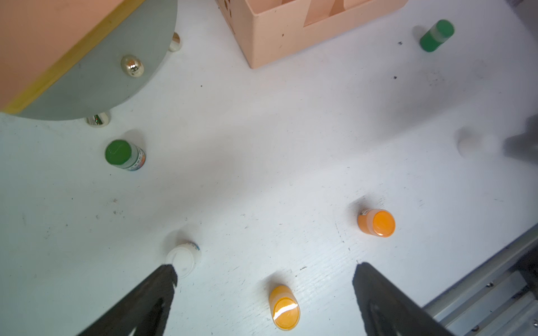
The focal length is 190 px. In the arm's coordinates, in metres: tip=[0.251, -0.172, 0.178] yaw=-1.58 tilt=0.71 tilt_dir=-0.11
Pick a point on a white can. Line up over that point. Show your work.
White can: pixel (183, 258)
Spot straight below the gripper: (254, 235)
Error right in the picture ≈ -0.085 m
Error up in the picture ≈ -0.021 m
Picture right, in the arm's axes = (cos(yaw), sin(yaw)) = (cos(-1.58), sin(-1.58)) = (-0.009, -1.000)
Picture up, in the arm's axes = (-sin(yaw), cos(yaw)) = (1.000, -0.009)
Move = error right × picture right + error up × picture up = -0.085 × (-0.009, -1.000) + (-0.021) × (1.000, -0.009) = (-0.020, 0.085) m
Goal = tip + move = (0.251, -0.172) + (-0.020, 0.085) = (0.231, -0.087) m
Distance to move = √((-0.020)² + 0.085²) = 0.087 m
Already lined up (within 0.02 m)? 0.087 ≥ 0.02, so no
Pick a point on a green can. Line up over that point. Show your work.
Green can: pixel (123, 154)
Spot straight below the gripper: (254, 235)
Error right in the picture ≈ -0.163 m
Error up in the picture ≈ 0.094 m
Picture right, in the arm's axes = (cos(yaw), sin(yaw)) = (cos(-1.58), sin(-1.58)) = (-0.009, -1.000)
Picture up, in the arm's axes = (-sin(yaw), cos(yaw)) = (1.000, -0.009)
Move = error right × picture right + error up × picture up = -0.163 × (-0.009, -1.000) + 0.094 × (1.000, -0.009) = (0.095, 0.162) m
Goal = tip + move = (0.251, -0.172) + (0.095, 0.162) = (0.346, -0.010) m
Distance to move = √(0.095² + 0.162²) = 0.188 m
Already lined up (within 0.02 m)? 0.188 ≥ 0.02, so no
